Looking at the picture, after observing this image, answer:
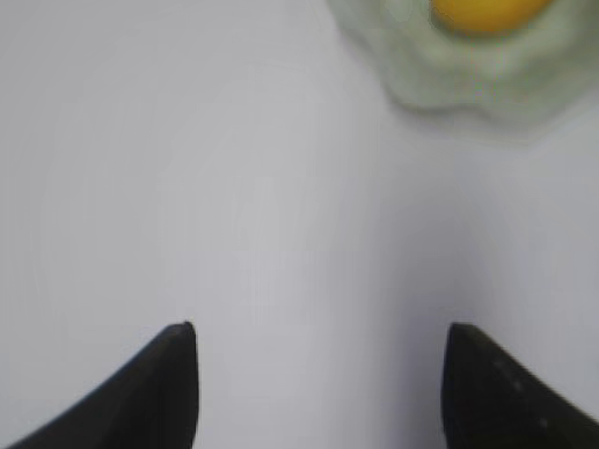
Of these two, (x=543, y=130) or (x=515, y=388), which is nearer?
(x=515, y=388)

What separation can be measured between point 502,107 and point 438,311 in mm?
140

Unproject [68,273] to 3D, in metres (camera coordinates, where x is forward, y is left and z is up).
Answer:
(0.395, 0.158, -0.034)

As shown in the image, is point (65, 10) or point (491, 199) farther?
point (65, 10)

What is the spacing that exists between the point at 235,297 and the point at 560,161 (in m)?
0.23

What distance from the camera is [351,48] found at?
1.249ft

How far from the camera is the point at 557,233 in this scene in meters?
0.36

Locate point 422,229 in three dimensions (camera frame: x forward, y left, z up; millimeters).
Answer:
(373, -81, -3)

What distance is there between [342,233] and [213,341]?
11.3 cm

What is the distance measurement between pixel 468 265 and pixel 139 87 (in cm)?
25.3

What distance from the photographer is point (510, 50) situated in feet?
1.18

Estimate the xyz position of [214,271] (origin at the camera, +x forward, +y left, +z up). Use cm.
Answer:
(38.6, 5.7, -3.2)

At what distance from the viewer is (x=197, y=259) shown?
0.39m

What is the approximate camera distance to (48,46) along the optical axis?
0.40 metres

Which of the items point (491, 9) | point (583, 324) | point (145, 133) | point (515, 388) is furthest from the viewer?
point (145, 133)

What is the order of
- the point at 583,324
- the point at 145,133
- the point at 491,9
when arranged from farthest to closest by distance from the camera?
the point at 145,133
the point at 583,324
the point at 491,9

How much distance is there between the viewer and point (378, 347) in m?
0.38

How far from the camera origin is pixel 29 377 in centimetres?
39.6

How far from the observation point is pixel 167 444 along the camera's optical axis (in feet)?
0.33

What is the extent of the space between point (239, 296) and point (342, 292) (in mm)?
69

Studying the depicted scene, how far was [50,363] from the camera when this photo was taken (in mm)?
395

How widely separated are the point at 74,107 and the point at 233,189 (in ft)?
0.41

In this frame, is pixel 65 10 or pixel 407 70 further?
pixel 65 10
